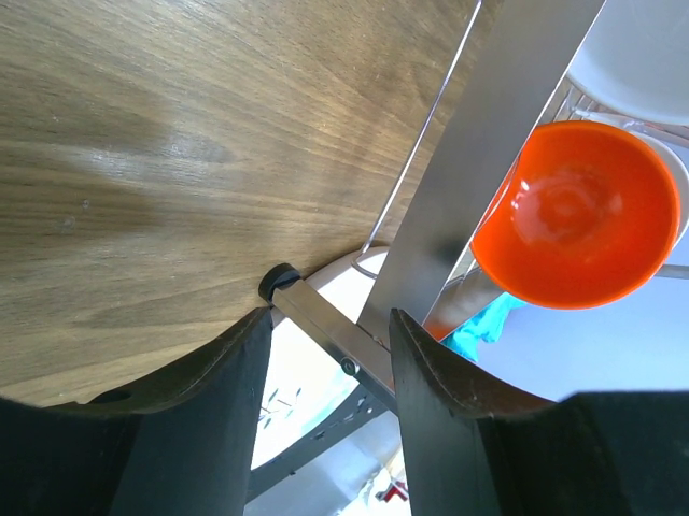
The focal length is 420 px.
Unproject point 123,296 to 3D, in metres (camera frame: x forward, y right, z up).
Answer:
(0.156, -0.084, -0.012)

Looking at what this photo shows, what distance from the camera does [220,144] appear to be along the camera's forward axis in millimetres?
149

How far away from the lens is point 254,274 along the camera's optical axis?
0.687 feet

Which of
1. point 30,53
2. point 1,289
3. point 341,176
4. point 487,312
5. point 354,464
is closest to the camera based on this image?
point 30,53

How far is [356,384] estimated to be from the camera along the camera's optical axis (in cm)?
40.6

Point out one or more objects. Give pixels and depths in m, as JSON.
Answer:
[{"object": "table", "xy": [162, 140], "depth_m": 0.132}, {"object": "orange bowl", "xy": [576, 215], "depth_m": 0.252}]

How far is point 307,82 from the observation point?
6.37 inches

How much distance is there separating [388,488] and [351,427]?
2.359 feet

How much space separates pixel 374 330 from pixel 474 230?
7.0 centimetres

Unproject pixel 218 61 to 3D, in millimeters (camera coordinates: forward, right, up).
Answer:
(130, -40, 63)

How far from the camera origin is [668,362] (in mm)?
779

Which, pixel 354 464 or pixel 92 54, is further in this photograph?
pixel 354 464

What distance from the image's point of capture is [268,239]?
0.201 m

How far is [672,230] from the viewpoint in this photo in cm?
21.5

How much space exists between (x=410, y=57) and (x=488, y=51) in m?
0.065

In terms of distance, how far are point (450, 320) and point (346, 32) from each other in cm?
18.7

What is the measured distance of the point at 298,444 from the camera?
1.397 feet

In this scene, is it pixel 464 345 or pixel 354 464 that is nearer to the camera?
pixel 464 345
